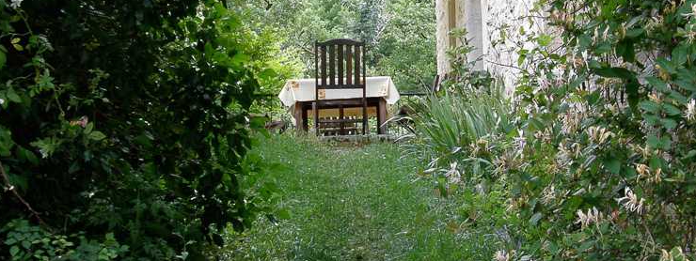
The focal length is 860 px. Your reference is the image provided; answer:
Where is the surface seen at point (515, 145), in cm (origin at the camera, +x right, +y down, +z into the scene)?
(45, 4, 229)

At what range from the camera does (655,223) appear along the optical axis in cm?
164

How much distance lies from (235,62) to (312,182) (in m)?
2.52

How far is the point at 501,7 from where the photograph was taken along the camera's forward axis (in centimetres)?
594

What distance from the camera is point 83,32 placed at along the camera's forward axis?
2.51 meters

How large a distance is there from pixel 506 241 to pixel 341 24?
802 inches

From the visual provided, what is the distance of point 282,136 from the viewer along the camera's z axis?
24.9 feet

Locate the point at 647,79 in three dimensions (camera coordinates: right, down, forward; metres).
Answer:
(0.53, -0.09, 1.48)

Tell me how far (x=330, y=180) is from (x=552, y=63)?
141 inches

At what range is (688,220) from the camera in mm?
1642

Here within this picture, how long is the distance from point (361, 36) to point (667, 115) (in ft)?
71.5

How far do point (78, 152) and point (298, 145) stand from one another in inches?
199

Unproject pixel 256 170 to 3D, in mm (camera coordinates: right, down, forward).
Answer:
(-338, 149, 3224)

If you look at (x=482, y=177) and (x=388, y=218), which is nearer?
(x=482, y=177)

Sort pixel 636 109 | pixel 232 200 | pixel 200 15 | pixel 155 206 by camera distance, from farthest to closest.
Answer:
pixel 200 15, pixel 232 200, pixel 155 206, pixel 636 109

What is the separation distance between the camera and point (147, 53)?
2769 mm

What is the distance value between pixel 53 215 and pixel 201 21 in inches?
34.1

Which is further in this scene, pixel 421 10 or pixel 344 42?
pixel 421 10

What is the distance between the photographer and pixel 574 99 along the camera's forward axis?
1.95 meters

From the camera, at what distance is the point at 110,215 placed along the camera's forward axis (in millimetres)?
2466

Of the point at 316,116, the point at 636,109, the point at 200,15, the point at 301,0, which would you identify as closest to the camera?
the point at 636,109

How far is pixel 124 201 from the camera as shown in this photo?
103 inches

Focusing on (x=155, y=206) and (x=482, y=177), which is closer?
(x=155, y=206)
